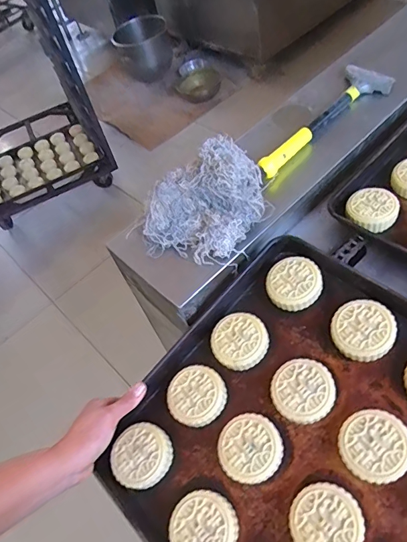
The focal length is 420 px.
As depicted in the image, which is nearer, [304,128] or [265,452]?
[265,452]

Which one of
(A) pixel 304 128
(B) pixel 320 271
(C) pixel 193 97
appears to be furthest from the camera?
(C) pixel 193 97

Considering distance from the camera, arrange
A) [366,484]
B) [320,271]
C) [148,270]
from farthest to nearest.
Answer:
[148,270] > [320,271] > [366,484]

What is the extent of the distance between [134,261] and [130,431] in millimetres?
235

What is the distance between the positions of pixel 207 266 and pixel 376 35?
618 mm

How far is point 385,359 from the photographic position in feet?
1.653

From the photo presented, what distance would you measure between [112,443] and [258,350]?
0.211 meters

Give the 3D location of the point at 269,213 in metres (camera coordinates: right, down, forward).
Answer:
(0.096, -0.083, 0.617)

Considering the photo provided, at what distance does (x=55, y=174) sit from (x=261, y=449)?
5.877 ft

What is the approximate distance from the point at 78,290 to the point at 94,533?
2.871 ft

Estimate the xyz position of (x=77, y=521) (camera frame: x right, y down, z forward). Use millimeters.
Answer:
(-365, 729, 1233)

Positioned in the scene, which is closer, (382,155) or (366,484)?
(366,484)

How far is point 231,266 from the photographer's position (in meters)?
0.598

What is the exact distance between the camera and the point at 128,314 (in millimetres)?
1897

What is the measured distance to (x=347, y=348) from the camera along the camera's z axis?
0.499 metres

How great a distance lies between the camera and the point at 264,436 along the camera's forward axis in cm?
47.7

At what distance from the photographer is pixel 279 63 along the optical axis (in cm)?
253.1

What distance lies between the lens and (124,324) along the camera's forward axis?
6.290 ft

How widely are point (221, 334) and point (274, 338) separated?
0.227 feet

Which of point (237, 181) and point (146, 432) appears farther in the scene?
point (237, 181)

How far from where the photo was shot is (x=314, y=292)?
54.7 centimetres

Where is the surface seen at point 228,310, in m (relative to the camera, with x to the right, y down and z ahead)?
(0.035, 0.056, 0.591)

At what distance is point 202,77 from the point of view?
253.2cm
